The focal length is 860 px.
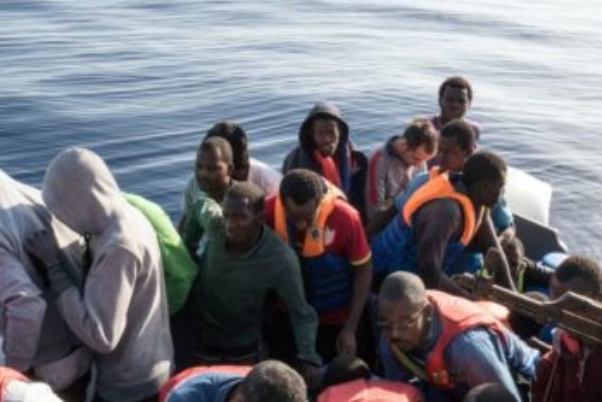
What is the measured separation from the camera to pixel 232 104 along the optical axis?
12.7 meters

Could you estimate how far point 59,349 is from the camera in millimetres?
3217

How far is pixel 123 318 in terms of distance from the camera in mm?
3021

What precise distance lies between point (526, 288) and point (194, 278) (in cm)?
230

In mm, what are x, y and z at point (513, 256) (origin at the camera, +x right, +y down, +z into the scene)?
(1219, 317, 4915)

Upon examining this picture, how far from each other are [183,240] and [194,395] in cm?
160

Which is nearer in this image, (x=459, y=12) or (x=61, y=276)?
(x=61, y=276)

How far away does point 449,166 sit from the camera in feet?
16.0

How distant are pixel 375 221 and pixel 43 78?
8.91m

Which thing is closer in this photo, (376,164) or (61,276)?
(61,276)

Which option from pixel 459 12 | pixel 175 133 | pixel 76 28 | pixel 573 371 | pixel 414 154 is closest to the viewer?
pixel 573 371

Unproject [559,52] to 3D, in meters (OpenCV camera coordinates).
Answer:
(5.86, -3.35, 19.49)

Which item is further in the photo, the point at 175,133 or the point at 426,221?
the point at 175,133

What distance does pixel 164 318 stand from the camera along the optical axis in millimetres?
3334

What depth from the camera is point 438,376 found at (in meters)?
3.35

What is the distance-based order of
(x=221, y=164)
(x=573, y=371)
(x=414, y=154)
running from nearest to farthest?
(x=573, y=371) < (x=221, y=164) < (x=414, y=154)

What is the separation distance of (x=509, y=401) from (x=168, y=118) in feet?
30.9

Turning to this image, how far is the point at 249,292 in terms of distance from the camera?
367 centimetres

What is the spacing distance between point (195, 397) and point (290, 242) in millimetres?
1491

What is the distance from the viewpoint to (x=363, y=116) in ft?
40.5

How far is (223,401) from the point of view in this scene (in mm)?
2576

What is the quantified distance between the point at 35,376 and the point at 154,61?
39.3 feet

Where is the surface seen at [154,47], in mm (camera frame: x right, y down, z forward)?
(-2642, -2768, 15813)
